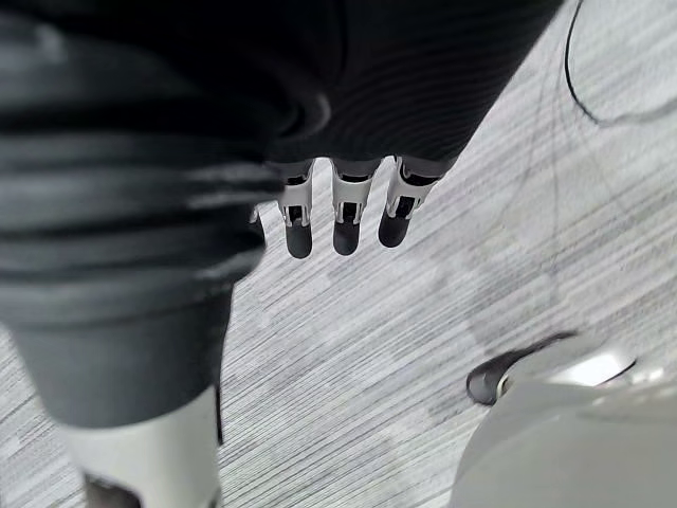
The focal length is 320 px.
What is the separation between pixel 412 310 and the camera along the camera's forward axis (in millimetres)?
548

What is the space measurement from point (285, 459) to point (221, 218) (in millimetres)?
658

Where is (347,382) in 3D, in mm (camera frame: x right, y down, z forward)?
(32, 209, 573)

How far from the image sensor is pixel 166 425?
5.9cm

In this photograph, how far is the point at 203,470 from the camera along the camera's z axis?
0.067 m

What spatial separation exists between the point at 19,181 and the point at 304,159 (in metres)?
0.058

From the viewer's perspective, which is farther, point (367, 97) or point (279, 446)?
point (279, 446)

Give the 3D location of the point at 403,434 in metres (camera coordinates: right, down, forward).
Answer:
(0.123, 0.280, 0.531)

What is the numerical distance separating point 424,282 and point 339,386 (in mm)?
242

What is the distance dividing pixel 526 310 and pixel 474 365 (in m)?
0.116

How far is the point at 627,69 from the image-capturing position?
0.480 meters

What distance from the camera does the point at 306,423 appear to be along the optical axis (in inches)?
23.23

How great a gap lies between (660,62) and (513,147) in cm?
24.1

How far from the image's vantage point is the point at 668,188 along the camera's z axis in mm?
449

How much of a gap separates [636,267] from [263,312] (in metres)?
0.614

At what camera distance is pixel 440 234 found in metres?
0.545

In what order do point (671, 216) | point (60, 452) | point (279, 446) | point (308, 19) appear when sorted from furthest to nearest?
point (60, 452)
point (279, 446)
point (671, 216)
point (308, 19)

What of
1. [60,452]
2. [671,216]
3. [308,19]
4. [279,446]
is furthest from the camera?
[60,452]

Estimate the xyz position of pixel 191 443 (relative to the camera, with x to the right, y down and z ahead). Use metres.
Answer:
(-0.027, 0.035, 0.063)

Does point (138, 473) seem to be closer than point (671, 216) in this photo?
Yes

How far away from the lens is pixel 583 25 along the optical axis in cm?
51.1

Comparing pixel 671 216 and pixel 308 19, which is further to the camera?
pixel 671 216

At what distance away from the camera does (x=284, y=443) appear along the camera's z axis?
600 millimetres
